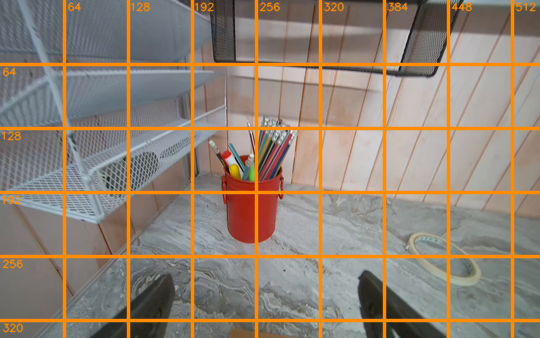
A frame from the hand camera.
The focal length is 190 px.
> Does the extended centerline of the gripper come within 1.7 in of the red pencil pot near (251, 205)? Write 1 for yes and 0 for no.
0
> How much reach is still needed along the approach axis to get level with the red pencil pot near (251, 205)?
6.8 in.
